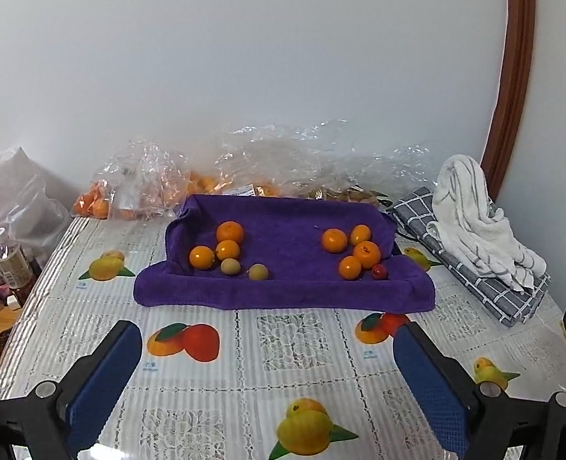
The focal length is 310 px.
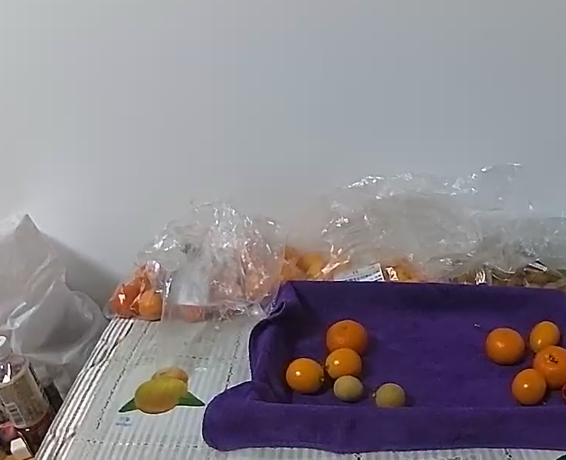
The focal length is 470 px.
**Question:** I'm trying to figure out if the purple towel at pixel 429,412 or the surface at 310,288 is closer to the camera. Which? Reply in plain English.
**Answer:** It looks like the purple towel at pixel 429,412 is nearer.

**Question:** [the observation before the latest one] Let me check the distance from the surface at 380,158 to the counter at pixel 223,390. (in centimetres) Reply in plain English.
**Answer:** About 46.1 cm apart.

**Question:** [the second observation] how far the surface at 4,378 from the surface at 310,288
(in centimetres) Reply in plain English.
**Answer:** It's about 39.6 cm.

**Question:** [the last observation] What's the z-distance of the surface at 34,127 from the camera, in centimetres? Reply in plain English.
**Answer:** Looks like 65.3 cm.

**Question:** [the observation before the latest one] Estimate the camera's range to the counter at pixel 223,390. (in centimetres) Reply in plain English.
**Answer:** Around 27.5 cm.

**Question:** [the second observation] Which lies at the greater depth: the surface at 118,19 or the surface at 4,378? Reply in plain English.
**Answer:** The surface at 118,19 sits farther back.

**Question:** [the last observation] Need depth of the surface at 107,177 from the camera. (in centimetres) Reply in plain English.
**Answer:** It's roughly 66.7 cm from the lens.

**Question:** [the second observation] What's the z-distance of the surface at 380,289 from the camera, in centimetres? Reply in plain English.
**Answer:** 52.0 cm.

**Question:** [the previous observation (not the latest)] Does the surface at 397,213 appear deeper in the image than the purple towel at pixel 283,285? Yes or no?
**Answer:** Yes

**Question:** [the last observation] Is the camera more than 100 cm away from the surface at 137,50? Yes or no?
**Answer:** No

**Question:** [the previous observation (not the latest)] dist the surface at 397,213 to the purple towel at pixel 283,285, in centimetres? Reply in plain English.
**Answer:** I'd say 30.3 cm.

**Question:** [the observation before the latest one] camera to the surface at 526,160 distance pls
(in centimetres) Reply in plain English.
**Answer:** It's about 57.0 cm away.

